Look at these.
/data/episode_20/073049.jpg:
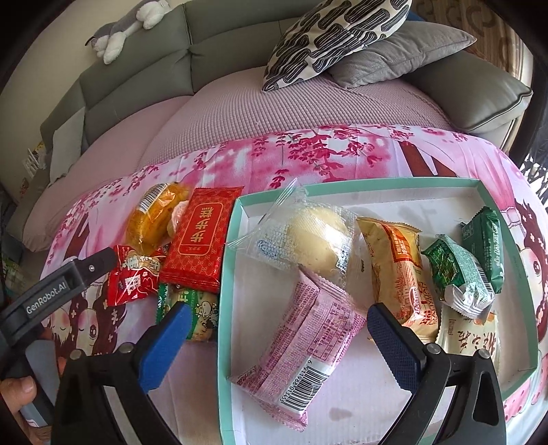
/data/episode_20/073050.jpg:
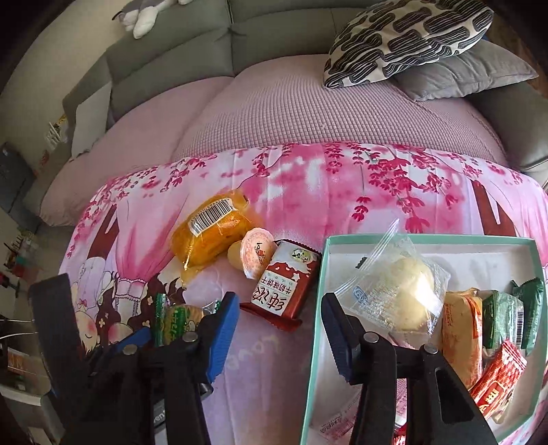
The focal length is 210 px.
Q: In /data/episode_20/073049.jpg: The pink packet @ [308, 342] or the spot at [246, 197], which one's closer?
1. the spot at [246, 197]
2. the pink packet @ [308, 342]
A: 2. the pink packet @ [308, 342]
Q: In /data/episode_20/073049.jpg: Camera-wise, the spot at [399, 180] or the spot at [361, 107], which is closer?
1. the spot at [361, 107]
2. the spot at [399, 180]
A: 2. the spot at [399, 180]
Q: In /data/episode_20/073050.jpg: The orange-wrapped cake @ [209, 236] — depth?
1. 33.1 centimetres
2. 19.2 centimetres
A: 2. 19.2 centimetres
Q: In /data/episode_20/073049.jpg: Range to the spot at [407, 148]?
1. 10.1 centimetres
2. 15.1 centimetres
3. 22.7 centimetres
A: 3. 22.7 centimetres
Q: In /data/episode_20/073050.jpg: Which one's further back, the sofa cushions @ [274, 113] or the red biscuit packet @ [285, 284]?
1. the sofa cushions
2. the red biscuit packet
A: 1. the sofa cushions
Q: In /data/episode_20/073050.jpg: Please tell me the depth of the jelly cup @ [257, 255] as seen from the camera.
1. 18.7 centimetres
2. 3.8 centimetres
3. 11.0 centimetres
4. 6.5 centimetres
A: 1. 18.7 centimetres
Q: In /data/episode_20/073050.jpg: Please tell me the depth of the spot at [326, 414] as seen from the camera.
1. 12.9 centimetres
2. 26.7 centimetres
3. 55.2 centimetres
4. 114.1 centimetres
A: 1. 12.9 centimetres
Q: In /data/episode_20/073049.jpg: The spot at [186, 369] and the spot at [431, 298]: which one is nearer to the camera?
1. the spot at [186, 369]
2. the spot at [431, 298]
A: 2. the spot at [431, 298]
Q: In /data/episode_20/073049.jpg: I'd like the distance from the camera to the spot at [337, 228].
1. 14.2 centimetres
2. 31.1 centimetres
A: 1. 14.2 centimetres
